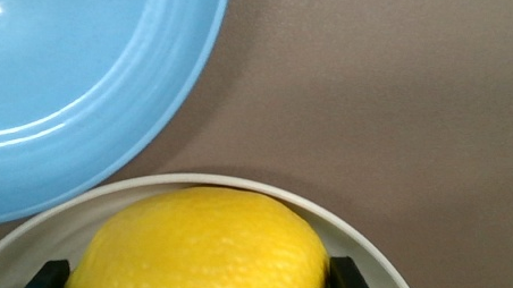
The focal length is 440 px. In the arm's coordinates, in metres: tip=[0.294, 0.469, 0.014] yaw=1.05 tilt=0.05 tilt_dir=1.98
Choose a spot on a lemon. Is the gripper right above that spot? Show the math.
Lemon: at (199, 280)
Where the gripper would land: (202, 264)
Gap right in the picture ≈ 0.001 m
Gap up in the picture ≈ 0.016 m (measured in the arm's xy plane; from this camera angle, the point appears below the landing spot)
Picture right, in the arm's axes = (cos(yaw), sin(yaw)) = (cos(1.05), sin(1.05)) = (0.498, 0.867)
Picture up, in the arm's axes = (-sin(yaw), cos(yaw)) = (-0.867, 0.498)
Move = gap right × picture right + gap up × picture up = 0.001 × (0.498, 0.867) + 0.016 × (-0.867, 0.498) = (-0.013, 0.009) m
New position = tip + move = (0.294, 0.469) + (-0.013, 0.009) = (0.281, 0.478) m
Length of the move = √((-0.013)² + 0.009²) = 0.016 m
Lined up (within 0.02 m)? 0.016 < 0.02, so yes
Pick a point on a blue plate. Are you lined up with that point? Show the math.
Blue plate: at (34, 1)
Where the gripper would land: (202, 264)
Gap right in the picture ≈ -0.060 m
Gap up in the picture ≈ 0.099 m
Picture right, in the arm's axes = (cos(yaw), sin(yaw)) = (cos(1.05), sin(1.05)) = (0.498, 0.867)
Picture up, in the arm's axes = (-sin(yaw), cos(yaw)) = (-0.867, 0.498)
Move = gap right × picture right + gap up × picture up = -0.060 × (0.498, 0.867) + 0.099 × (-0.867, 0.498) = (-0.116, -0.003) m
New position = tip + move = (0.294, 0.469) + (-0.116, -0.003) = (0.178, 0.466) m
Length of the move = √((-0.116)² + (-0.003)²) = 0.116 m
Lined up (within 0.02 m)? 0.116 ≥ 0.02, so no
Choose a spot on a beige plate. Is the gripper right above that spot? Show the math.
Beige plate: at (375, 268)
Where the gripper would land: (202, 264)
Gap right in the picture ≈ 0.065 m
Gap up in the picture ≈ -0.003 m
Picture right, in the arm's axes = (cos(yaw), sin(yaw)) = (cos(1.05), sin(1.05)) = (0.498, 0.867)
Picture up, in the arm's axes = (-sin(yaw), cos(yaw)) = (-0.867, 0.498)
Move = gap right × picture right + gap up × picture up = 0.065 × (0.498, 0.867) + (-0.003) × (-0.867, 0.498) = (0.035, 0.055) m
New position = tip + move = (0.294, 0.469) + (0.035, 0.055) = (0.329, 0.524) m
Length of the move = √(0.035² + 0.055²) = 0.065 m
Lined up (within 0.02 m)? 0.065 ≥ 0.02, so no
